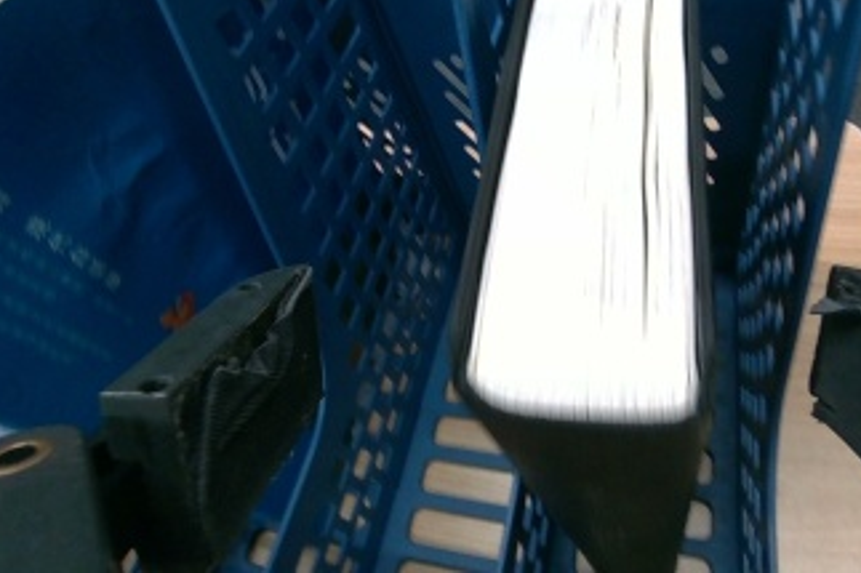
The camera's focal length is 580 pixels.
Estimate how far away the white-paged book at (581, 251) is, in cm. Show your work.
True span ≈ 4.1 cm
Edges: (467, 251), (705, 251)
Span in the image = 705 − 467 = 238 px
Distance = focal length × true span ÷ span in the image = 580 × 4.1 ÷ 238 = 10.0 cm
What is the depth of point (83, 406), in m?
0.169
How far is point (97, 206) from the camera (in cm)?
16.6
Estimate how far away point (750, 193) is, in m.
0.267
